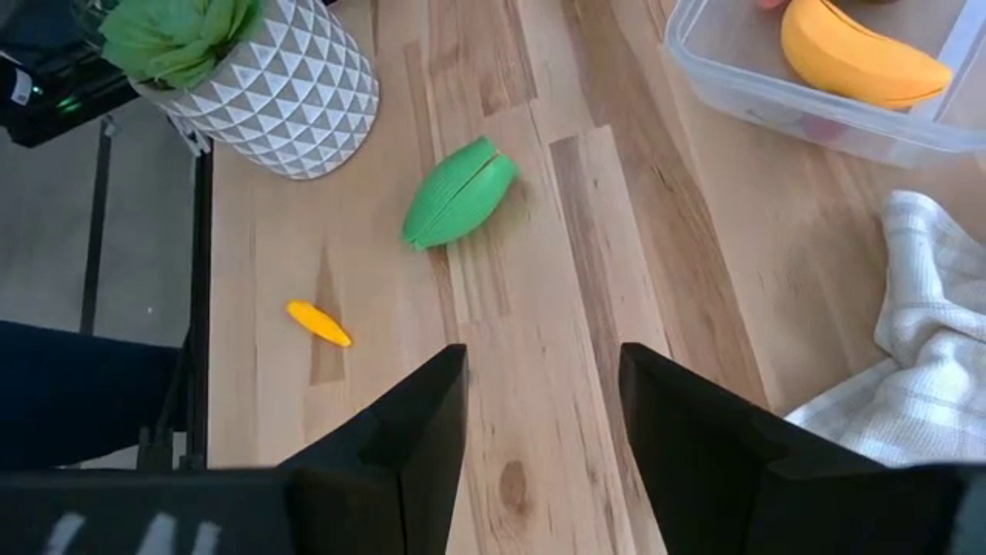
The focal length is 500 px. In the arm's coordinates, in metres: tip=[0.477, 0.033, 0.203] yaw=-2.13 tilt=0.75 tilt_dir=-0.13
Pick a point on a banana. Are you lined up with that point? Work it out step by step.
Banana: pixel (860, 67)
Where the gripper would land, going straight down: (646, 410)
Error right in the picture ≈ 0.128 m
Error up in the picture ≈ 0.172 m
Picture right, in the arm's axes = (cos(yaw), sin(yaw)) = (cos(-2.13), sin(-2.13)) = (-0.531, -0.848)
Picture up, in the arm's axes = (-sin(yaw), cos(yaw)) = (0.848, -0.531)
Move = error right × picture right + error up × picture up = 0.128 × (-0.531, -0.848) + 0.172 × (0.848, -0.531) = (0.078, -0.200) m
Goal = tip + move = (0.477, 0.033) + (0.078, -0.200) = (0.555, -0.167) m
Distance to move = √(0.078² + (-0.200)²) = 0.215 m
Lined up (within 0.02 m)? 0.215 ≥ 0.02, so no
